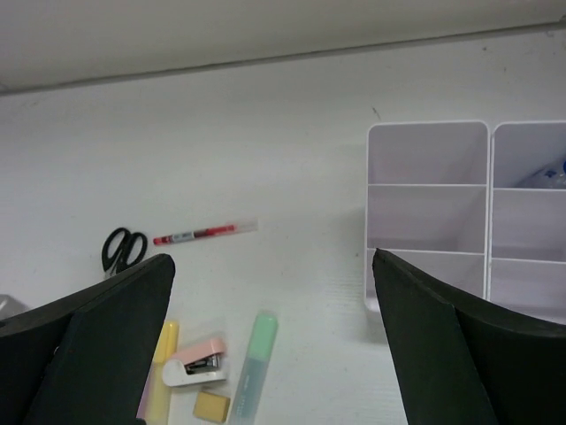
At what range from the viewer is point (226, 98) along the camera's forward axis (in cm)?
54.7

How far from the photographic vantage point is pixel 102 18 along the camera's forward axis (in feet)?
1.809

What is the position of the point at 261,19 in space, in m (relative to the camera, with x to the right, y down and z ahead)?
(-0.035, -0.297, 0.526)

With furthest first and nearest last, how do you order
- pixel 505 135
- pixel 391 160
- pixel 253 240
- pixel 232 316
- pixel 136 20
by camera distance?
pixel 136 20, pixel 253 240, pixel 232 316, pixel 391 160, pixel 505 135

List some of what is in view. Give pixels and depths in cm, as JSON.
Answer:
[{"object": "white organizer box", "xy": [427, 155], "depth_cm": 31.4}]

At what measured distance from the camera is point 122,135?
56.4cm

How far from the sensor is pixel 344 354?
13.70 inches

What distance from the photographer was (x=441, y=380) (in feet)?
0.279

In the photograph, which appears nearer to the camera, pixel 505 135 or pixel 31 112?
pixel 505 135

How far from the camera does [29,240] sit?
0.509 m

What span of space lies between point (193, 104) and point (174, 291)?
305mm

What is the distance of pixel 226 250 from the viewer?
0.429 meters

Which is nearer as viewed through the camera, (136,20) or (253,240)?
(253,240)

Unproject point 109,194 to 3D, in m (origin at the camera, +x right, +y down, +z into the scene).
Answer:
(-0.259, -0.030, 0.514)

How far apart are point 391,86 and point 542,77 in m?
0.184

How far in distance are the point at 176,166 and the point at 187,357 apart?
26.9 cm

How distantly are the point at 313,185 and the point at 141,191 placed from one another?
0.822ft

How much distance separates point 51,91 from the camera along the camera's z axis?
66.6 cm
